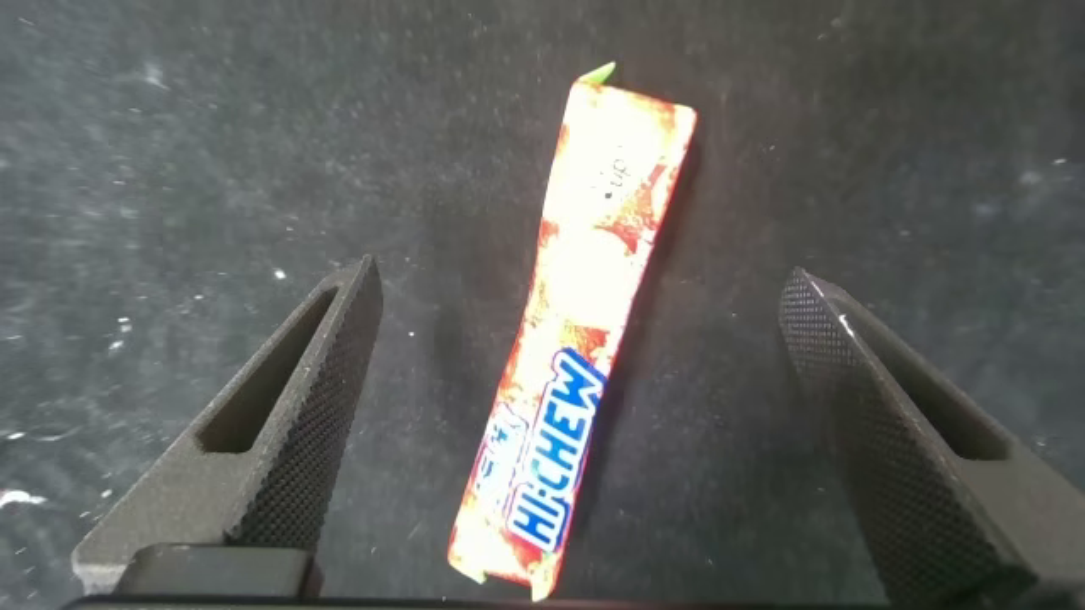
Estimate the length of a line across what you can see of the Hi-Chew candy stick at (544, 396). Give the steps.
True size ≈ 12.4 cm
Edges: (491, 573), (636, 93)
Size in pixels = √((636 - 491)² + (573 - 93)²) = 501 px
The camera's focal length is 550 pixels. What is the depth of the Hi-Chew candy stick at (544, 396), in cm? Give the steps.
Distance = focal length · true size / size in pixels = 550 · 12.4 / 501 = 13.6 cm
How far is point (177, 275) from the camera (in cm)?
15.0
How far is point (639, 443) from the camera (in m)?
0.15
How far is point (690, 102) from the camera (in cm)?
13.8
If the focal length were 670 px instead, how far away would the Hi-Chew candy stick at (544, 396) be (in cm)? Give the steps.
Distance = focal length · true size / size in pixels = 670 · 12.4 / 501 = 16.6 cm
